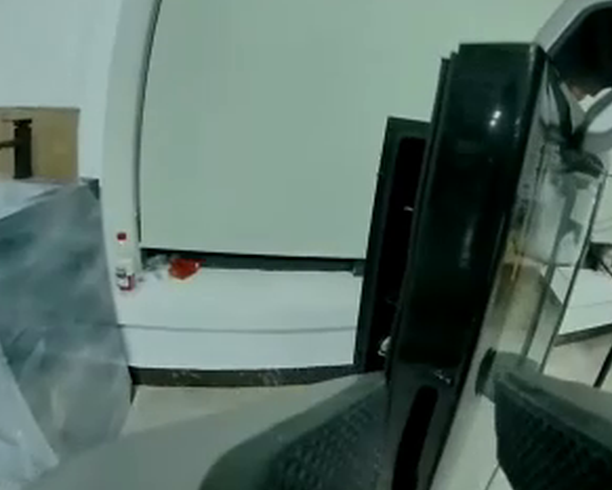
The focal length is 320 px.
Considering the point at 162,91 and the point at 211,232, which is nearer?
the point at 162,91

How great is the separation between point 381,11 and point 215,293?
48.67 inches

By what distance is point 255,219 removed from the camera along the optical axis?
1.298m

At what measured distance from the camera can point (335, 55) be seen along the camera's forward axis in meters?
1.081

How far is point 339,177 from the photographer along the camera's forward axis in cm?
124.2

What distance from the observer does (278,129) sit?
1.178 m

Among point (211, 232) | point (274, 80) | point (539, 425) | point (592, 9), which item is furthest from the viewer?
point (211, 232)

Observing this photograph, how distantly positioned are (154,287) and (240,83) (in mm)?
805

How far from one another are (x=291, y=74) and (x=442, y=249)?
1190mm

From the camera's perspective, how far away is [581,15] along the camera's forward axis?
0.384 ft

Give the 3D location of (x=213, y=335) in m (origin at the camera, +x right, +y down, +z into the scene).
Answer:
(-0.350, 0.330, 1.241)

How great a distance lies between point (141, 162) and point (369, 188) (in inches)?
34.27

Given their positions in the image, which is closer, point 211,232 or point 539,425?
point 539,425

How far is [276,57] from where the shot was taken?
108.9 centimetres

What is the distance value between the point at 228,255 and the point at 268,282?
0.720 feet

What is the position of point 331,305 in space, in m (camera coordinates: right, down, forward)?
(0.090, 0.233, 1.240)

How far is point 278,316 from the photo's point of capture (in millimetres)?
1225

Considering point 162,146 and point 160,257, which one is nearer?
point 162,146

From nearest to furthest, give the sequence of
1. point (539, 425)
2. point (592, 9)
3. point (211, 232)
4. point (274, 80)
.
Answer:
point (539, 425), point (592, 9), point (274, 80), point (211, 232)

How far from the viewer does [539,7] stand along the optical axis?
950mm

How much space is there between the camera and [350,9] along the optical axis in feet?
3.338

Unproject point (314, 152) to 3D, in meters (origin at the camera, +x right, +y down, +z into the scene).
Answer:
(0.021, -0.347, 1.208)

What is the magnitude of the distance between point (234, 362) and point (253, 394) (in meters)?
0.157
